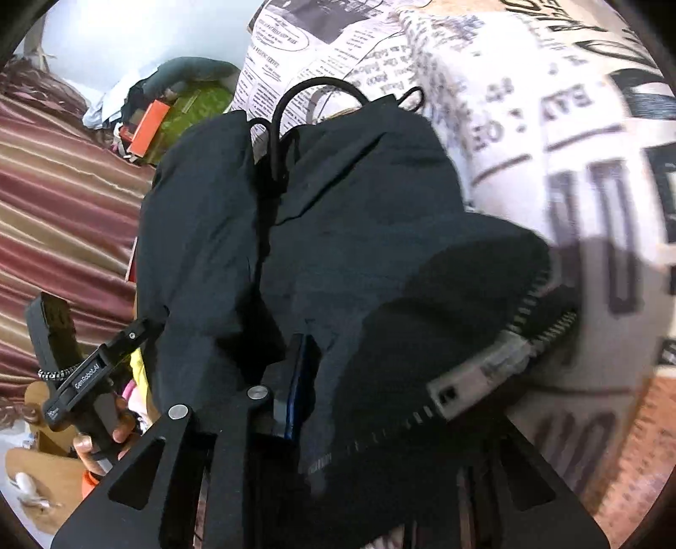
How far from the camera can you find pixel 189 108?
897mm

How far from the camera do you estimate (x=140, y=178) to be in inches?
45.31

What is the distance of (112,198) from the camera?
41.54 inches

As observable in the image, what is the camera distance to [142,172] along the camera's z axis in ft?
3.779

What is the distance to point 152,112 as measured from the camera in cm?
83.3

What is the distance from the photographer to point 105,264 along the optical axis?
1.036m

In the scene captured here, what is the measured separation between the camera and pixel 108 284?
38.64 inches
